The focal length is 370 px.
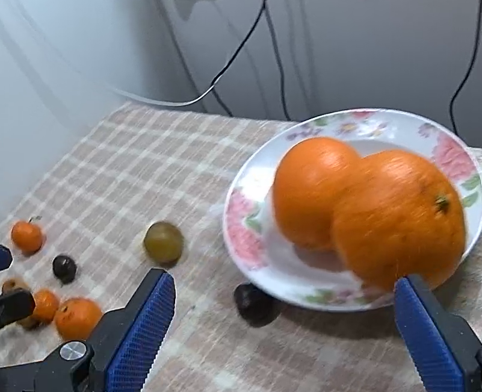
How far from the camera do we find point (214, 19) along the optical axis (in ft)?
1.72

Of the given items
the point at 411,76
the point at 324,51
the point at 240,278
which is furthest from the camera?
the point at 324,51

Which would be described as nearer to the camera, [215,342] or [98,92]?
[215,342]

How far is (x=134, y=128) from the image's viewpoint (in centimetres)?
47.5

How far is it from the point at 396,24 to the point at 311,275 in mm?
319

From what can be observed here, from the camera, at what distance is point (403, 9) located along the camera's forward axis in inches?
13.77

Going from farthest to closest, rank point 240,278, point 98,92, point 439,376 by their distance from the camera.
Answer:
point 98,92
point 240,278
point 439,376

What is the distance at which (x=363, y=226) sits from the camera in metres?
0.16

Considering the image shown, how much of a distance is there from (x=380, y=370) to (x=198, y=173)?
244mm

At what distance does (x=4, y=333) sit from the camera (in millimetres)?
285

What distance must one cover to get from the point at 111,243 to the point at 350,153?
0.748ft

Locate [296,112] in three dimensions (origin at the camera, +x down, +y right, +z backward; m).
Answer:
(-0.133, 0.086, -0.573)

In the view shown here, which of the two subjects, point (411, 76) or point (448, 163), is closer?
point (448, 163)

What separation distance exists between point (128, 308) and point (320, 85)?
47.6cm

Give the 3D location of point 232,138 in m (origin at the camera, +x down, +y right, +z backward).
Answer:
(-0.058, -0.009, -0.377)

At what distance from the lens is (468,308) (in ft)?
0.59

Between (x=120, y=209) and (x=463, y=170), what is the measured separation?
0.31 meters

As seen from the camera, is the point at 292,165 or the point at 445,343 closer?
the point at 445,343

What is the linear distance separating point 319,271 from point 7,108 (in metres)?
0.45

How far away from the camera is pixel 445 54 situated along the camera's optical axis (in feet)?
1.17

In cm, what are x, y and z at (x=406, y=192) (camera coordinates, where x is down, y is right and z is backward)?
(-0.1, 7.4, -15.6)

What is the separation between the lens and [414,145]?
25.6 centimetres

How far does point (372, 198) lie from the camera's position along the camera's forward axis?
0.16 meters
